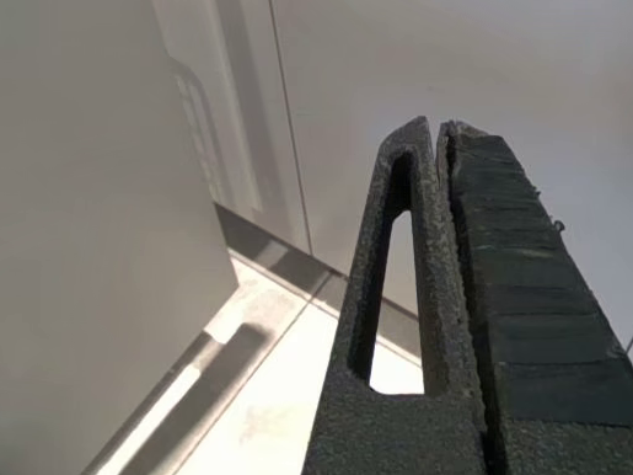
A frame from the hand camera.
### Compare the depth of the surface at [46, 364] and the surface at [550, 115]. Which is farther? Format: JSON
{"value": "surface at [46, 364]"}

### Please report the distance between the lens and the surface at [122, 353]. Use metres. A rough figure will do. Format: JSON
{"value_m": 0.69}

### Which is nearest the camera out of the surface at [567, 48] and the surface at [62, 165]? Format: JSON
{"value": "surface at [567, 48]"}

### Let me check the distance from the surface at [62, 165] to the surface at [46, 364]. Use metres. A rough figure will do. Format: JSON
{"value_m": 0.18}

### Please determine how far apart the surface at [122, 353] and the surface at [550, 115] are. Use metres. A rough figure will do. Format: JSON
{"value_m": 0.42}

